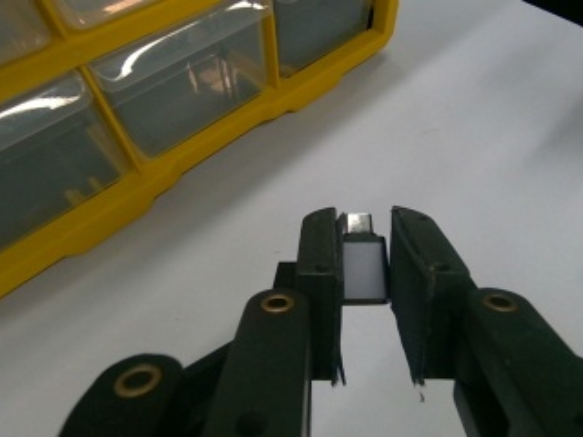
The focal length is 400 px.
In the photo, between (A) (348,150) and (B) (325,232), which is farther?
(A) (348,150)

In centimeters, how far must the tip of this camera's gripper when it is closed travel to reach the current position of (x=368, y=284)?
2.4

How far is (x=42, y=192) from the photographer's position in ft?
0.76

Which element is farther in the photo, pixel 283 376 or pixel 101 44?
pixel 101 44

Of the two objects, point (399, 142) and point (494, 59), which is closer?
point (399, 142)

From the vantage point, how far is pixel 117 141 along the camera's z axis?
0.24 metres

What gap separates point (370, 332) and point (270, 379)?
184mm

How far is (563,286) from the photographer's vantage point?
0.24 m

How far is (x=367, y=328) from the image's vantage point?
228 mm

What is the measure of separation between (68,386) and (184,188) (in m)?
0.14

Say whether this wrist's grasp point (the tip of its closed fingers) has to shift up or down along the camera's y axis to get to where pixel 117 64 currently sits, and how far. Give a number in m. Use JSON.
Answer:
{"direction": "up", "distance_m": 0.084}

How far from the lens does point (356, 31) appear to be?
342 mm

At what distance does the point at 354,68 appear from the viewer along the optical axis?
14.17 inches

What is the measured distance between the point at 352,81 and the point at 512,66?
0.515 feet

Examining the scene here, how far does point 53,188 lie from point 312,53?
21.0cm

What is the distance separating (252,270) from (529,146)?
23.9cm

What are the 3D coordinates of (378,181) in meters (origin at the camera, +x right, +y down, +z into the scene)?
(0.064, -0.028, 0.288)

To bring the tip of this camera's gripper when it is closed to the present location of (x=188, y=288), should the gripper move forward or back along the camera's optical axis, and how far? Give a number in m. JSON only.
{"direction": "forward", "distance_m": 0.134}

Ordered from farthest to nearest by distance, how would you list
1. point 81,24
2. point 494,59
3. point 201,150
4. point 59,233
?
point 494,59 → point 201,150 → point 59,233 → point 81,24

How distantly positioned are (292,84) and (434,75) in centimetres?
13.9

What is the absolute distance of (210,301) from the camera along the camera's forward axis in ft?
0.79

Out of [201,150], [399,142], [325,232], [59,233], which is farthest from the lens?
[399,142]

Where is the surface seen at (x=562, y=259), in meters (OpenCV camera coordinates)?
(0.179, 0.027, 0.247)

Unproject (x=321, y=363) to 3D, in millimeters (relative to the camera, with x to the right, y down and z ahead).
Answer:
(6, 28, 77)

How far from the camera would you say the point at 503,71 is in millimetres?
353

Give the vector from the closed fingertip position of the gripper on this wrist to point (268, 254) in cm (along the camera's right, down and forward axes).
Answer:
(-3.4, 1.6, 14.6)

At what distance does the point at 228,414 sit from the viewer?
0.05 m
